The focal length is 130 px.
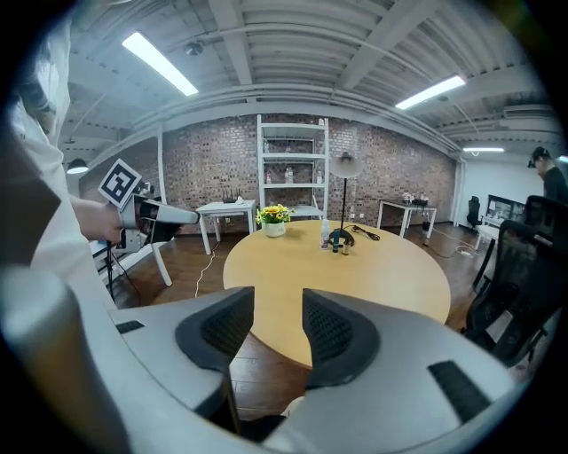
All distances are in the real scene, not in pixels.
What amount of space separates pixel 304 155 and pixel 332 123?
4.160ft

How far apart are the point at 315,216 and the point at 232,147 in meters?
2.090

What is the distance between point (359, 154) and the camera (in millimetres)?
2341

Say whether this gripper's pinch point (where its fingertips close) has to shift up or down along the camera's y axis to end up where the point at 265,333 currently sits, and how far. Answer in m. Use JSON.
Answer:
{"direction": "down", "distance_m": 0.195}

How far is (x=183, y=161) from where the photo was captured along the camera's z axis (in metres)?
2.245

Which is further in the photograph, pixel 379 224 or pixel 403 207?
pixel 379 224

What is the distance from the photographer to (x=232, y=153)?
227.9 centimetres

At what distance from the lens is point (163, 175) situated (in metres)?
2.275

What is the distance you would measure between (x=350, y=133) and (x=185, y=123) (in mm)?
3334

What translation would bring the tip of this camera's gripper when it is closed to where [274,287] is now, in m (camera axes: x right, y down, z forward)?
(-0.013, 0.150, 0.285)

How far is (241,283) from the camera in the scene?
410 millimetres

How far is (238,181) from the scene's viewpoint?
242.5cm

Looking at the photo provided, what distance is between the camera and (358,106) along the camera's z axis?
6.041 feet

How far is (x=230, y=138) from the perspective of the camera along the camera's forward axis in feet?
7.210

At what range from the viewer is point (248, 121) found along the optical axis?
2125 millimetres

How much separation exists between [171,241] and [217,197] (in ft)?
4.900

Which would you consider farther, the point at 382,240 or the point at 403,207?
the point at 403,207

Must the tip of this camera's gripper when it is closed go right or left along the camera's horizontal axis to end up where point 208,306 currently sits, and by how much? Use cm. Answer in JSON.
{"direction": "left", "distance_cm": 3.9}

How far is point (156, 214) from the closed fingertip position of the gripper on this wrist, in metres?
0.240

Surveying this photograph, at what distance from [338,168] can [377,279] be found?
0.483 meters

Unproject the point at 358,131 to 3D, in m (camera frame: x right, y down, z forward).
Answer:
(1.599, -1.865, 2.208)

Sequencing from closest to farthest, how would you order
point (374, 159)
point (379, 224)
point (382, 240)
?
1. point (382, 240)
2. point (374, 159)
3. point (379, 224)

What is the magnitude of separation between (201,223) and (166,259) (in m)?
0.969

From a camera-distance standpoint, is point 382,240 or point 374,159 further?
point 374,159

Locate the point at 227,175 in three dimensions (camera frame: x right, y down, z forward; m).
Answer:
(-1.018, -0.904, 2.382)

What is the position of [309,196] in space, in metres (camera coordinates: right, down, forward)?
(0.550, -0.508, 2.550)

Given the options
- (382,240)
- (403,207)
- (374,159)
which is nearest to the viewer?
(382,240)
